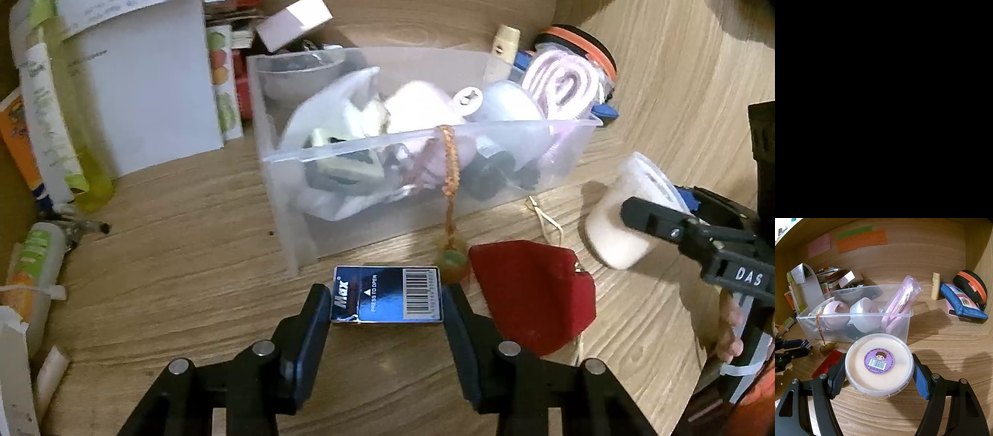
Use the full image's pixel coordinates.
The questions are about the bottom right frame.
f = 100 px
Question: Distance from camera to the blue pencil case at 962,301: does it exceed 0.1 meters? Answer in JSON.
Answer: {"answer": true}

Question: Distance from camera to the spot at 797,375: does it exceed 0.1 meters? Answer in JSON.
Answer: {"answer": true}

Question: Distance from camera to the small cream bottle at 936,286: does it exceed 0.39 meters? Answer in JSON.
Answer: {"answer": false}

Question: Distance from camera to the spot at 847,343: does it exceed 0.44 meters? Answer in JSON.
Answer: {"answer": false}

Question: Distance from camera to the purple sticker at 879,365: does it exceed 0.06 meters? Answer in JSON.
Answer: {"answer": true}

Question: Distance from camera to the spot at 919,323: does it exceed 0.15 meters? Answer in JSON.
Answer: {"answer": true}

